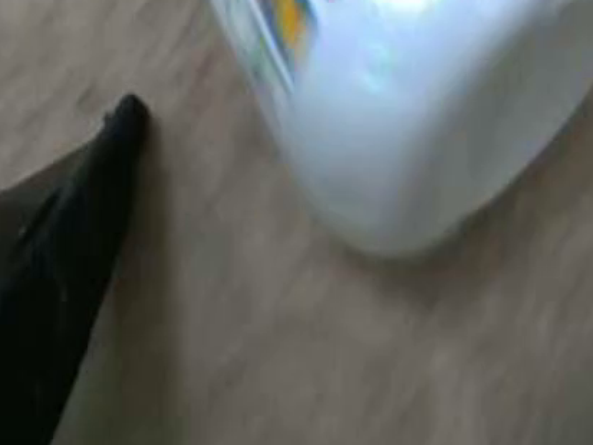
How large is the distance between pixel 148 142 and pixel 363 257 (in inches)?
1.71

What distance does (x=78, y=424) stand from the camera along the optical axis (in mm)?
125

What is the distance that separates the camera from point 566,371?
12.2 cm

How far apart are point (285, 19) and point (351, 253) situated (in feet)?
0.13

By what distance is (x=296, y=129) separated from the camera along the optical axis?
10.2cm

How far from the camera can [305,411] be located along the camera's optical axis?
0.12 m

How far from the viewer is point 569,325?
0.12 m

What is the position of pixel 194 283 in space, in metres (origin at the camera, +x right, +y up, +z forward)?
(-0.018, -0.008, 0.129)

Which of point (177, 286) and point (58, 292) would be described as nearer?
point (58, 292)

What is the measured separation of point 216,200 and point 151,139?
15 millimetres

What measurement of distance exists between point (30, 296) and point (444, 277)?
69 mm

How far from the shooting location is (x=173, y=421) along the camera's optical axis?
0.408 feet

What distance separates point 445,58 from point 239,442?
6.3cm

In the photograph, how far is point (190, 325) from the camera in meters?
0.13

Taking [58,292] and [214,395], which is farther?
[214,395]

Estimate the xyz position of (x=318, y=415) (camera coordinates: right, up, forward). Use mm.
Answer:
(4, -25, 123)

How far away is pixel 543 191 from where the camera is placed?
129mm

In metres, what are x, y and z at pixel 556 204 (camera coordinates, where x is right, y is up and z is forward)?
(0.050, 0.002, 0.128)

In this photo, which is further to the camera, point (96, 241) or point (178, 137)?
point (178, 137)

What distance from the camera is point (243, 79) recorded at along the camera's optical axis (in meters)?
0.14

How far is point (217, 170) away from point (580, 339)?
0.07 m
